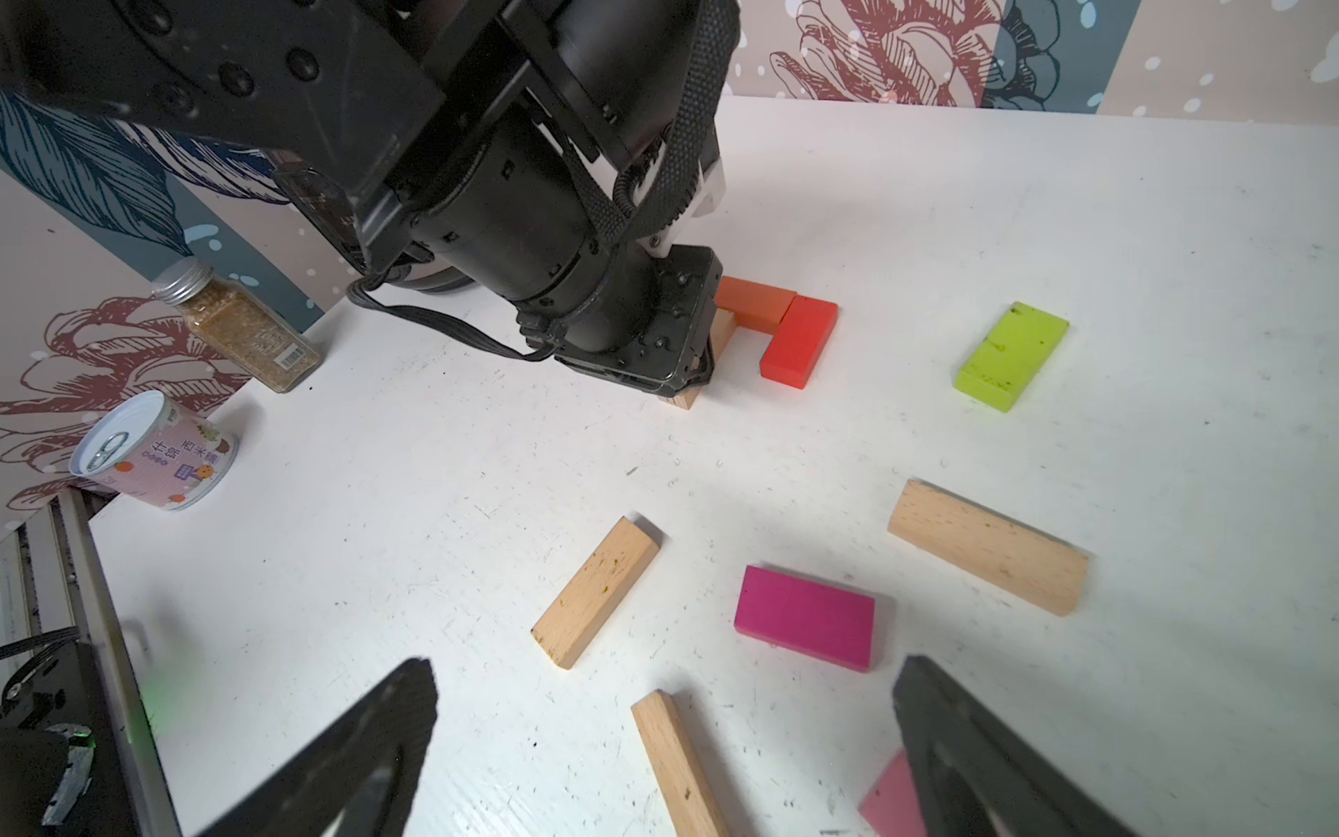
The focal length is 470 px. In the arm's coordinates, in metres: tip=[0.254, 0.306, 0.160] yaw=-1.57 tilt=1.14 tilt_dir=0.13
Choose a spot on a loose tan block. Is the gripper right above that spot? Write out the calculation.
Loose tan block: pixel (678, 761)
Spot straight below the gripper: (757, 750)
Offset right in the picture ≈ -0.029 m
Offset up in the picture ≈ -0.005 m
Picture right, in the arm's axes = (cos(yaw), sin(yaw)) = (cos(-1.57), sin(-1.57)) = (0.001, -1.000)
Picture up, in the arm's axes = (-sin(yaw), cos(yaw)) = (1.000, 0.001)
Move = offset right * picture right + offset up * picture up = -0.029 * (0.001, -1.000) + (-0.005) * (1.000, 0.001) = (-0.005, 0.029) m
Goal = tip + move = (0.254, 0.306) + (-0.005, 0.029) = (0.249, 0.335) m
Length of the move = sqrt((-0.005)^2 + 0.029^2) = 0.029 m
Lined up (within 0.02 m)? 0.029 >= 0.02, so no
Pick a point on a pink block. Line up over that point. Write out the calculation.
Pink block: pixel (896, 798)
Spot straight below the gripper: (757, 750)
Offset right in the picture ≈ 0.052 m
Offset up in the picture ≈ -0.016 m
Picture right, in the arm's axes = (cos(yaw), sin(yaw)) = (cos(-1.57), sin(-1.57)) = (0.001, -1.000)
Picture up, in the arm's axes = (-sin(yaw), cos(yaw)) = (1.000, 0.001)
Move = offset right * picture right + offset up * picture up = 0.052 * (0.001, -1.000) + (-0.016) * (1.000, 0.001) = (-0.016, -0.052) m
Goal = tip + move = (0.254, 0.306) + (-0.016, -0.052) = (0.238, 0.254) m
Length of the move = sqrt((-0.016)^2 + (-0.052)^2) = 0.054 m
Already lined up (within 0.02 m)? 0.054 >= 0.02, so no
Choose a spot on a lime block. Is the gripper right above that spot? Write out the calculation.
Lime block: pixel (1012, 356)
Spot straight below the gripper: (757, 750)
Offset right in the picture ≈ 0.163 m
Offset up in the picture ≈ 0.166 m
Picture right, in the arm's axes = (cos(yaw), sin(yaw)) = (cos(-1.57), sin(-1.57)) = (0.001, -1.000)
Picture up, in the arm's axes = (-sin(yaw), cos(yaw)) = (1.000, 0.001)
Move = offset right * picture right + offset up * picture up = 0.163 * (0.001, -1.000) + 0.166 * (1.000, 0.001) = (0.166, -0.163) m
Goal = tip + move = (0.254, 0.306) + (0.166, -0.163) = (0.420, 0.143) m
Length of the move = sqrt(0.166^2 + (-0.163)^2) = 0.233 m
Lined up (within 0.02 m)? 0.233 >= 0.02, so no
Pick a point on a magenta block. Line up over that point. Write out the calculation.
Magenta block: pixel (805, 616)
Spot straight below the gripper: (757, 750)
Offset right in the picture ≈ 0.030 m
Offset up in the picture ≈ 0.047 m
Picture right, in the arm's axes = (cos(yaw), sin(yaw)) = (cos(-1.57), sin(-1.57)) = (0.001, -1.000)
Picture up, in the arm's axes = (-sin(yaw), cos(yaw)) = (1.000, 0.001)
Move = offset right * picture right + offset up * picture up = 0.030 * (0.001, -1.000) + 0.047 * (1.000, 0.001) = (0.047, -0.030) m
Goal = tip + move = (0.254, 0.306) + (0.047, -0.030) = (0.301, 0.276) m
Length of the move = sqrt(0.047^2 + (-0.030)^2) = 0.056 m
Already lined up (within 0.02 m)? 0.056 >= 0.02, so no
